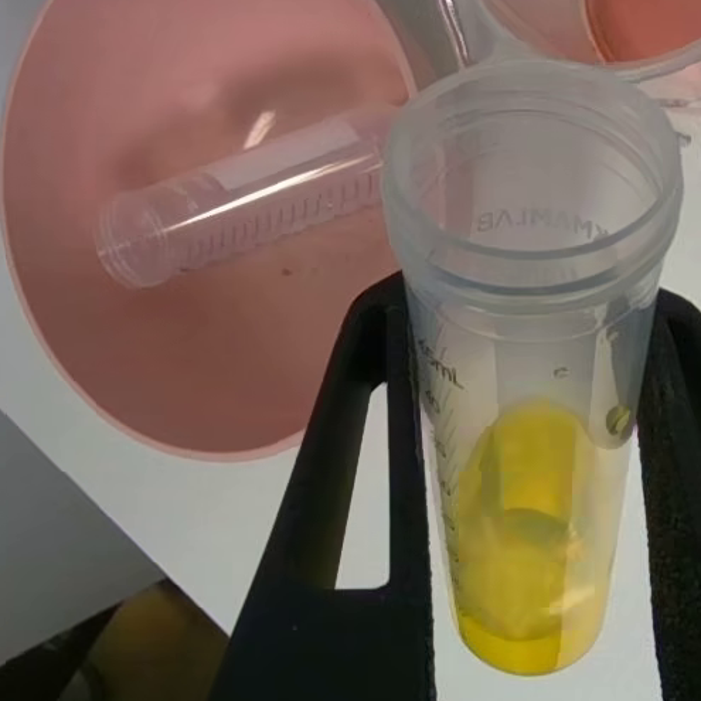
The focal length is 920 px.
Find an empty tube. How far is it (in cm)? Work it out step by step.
Location: (240, 218)
Edges: (238, 155), (271, 244)
Span in the image = sqrt((271 - 238)**2 + (244 - 155)**2) = 95 px
Real span ~ 3.1 cm
Distance from the camera = focal length * real span / span in the image = 920 * 3.1 / 95 = 30.0 cm
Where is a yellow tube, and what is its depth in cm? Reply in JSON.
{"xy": [530, 360], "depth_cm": 10.8}
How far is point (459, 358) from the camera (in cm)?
11.1
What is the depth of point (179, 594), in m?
1.441
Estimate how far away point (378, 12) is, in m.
0.217
